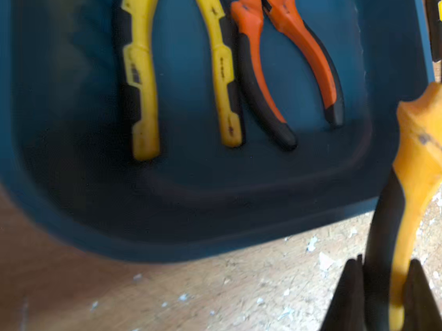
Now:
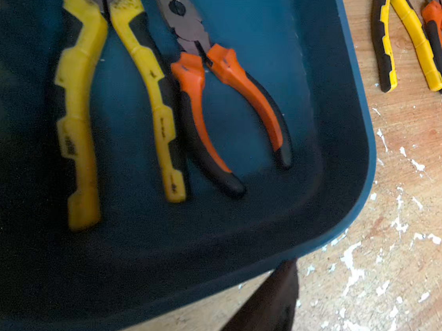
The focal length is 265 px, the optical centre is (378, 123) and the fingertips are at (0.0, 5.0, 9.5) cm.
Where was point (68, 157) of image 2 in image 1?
[133, 85]
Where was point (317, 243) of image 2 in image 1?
[361, 207]
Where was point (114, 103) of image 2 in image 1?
[173, 39]
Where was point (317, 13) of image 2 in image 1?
out of view
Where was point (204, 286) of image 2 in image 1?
[253, 233]
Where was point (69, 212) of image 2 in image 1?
[133, 141]
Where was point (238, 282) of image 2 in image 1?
[285, 235]
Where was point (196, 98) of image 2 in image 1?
[255, 41]
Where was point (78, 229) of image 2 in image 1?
[142, 159]
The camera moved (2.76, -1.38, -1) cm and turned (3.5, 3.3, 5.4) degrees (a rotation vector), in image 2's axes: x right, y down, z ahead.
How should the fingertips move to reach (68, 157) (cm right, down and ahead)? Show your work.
In image 1: (133, 85)
Lens distortion: small
Without the rotation = (133, 85) rotated by (-3.5, -3.3, -5.4) degrees = (102, 125)
Parallax in x = 102 - 68 = 34 px
Pixels from centre = 102 - 378 = -276 px
Depth = (focal length × move right - pixels from centre × move ahead) / parallax = (265 × 2.76 - (-276) × (-1)) / 34 = (731.4 - 276) / 34 = 455.4 / 34 = 13.4 cm
Right of the camera ≈ -15.8 cm
Down from the camera ≈ 1.6 cm
Offset = (right, down, depth) - fingertips = (-15.8, 1.6, 13.4) - (0.0, 5.0, 9.5) = (-15.8, -3.4, 3.9) cm
Between the fingers? no
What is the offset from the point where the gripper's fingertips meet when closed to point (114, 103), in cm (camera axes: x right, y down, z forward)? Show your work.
In image 1: (173, 39)
Lens distortion: small
Without the rotation = (173, 39) rotated by (-3.5, -3.3, -5.4) degrees = (144, 74)
Parallax in x = 144 - 114 = 30 px
Pixels from centre = 144 - 378 = -234 px
Depth = (focal length × move right - pixels from centre × move ahead) / parallax = (265 × 2.76 - (-234) × (-1)) / 30 = (731.4 - 234) / 30 = 497.4 / 30 = 16.6 cm
Right of the camera = (x - centre x) × depth / focal length = (114 - 378) × 16.6 / 265 = -16.5 cm
Down from the camera = (y - centre y) × depth / focal length = (103 - 123) × 16.6 / 265 = -1.3 cm
Offset = (right, down, depth) - fingertips = (-16.5, -1.3, 16.6) - (0.0, 5.0, 9.5) = (-16.5, -6.3, 7.1) cm
Between the fingers? no
